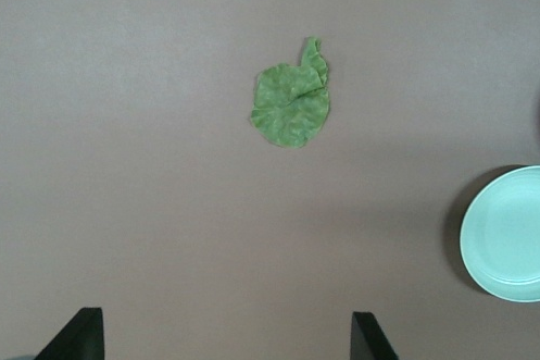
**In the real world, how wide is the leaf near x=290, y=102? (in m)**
0.104 metres

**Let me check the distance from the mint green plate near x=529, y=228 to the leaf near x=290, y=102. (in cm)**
38.6 centimetres

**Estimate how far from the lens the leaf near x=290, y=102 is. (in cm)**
58.1 centimetres

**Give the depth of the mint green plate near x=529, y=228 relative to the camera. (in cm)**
59.6 centimetres

